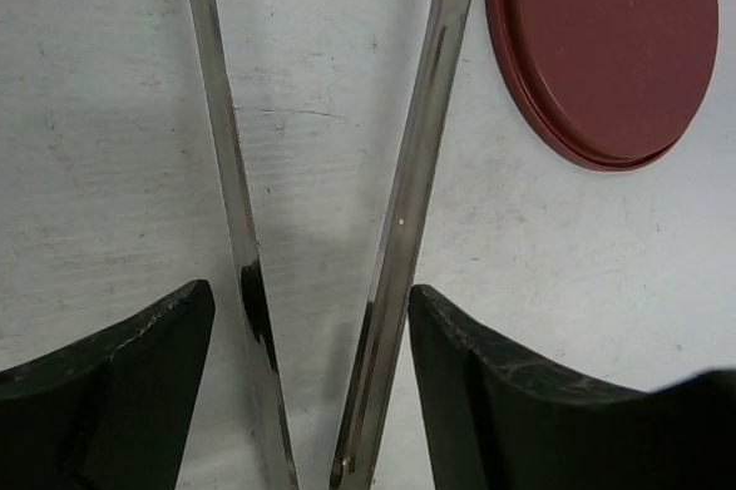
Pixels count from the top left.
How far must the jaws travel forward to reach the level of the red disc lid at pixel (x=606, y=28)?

About 118 mm, forward only.

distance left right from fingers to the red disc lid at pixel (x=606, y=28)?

Best guess: 123 mm right.

